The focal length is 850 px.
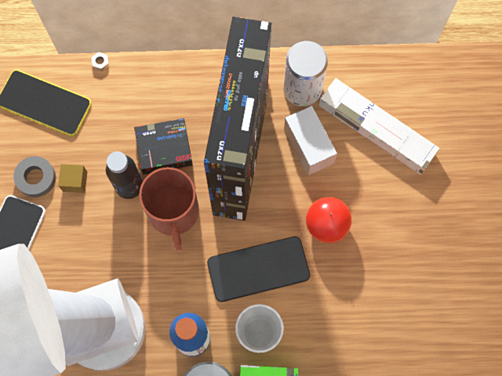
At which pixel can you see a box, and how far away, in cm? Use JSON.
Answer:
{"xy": [310, 140], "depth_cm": 136.2}

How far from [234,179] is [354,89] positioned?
38.2 cm

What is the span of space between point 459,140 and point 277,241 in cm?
35.2

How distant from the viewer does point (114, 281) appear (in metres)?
1.22

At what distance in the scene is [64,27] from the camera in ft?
6.56

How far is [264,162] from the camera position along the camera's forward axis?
141.0 centimetres

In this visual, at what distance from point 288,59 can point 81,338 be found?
60.8cm

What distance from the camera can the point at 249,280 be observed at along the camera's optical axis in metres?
1.35

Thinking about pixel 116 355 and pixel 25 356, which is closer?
pixel 25 356

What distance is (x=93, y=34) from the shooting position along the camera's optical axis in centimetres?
204.1

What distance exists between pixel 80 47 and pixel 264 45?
3.508ft

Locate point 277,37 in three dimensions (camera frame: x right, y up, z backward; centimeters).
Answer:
(6.5, 36.9, -209.5)

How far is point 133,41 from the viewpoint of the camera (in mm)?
2089

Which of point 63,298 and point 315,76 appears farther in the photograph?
point 315,76

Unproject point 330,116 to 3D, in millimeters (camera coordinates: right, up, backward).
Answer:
(134, 121, -1432)

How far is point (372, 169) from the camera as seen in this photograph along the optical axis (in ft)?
4.62

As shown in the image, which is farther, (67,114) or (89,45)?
(89,45)

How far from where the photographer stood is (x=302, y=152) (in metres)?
1.36
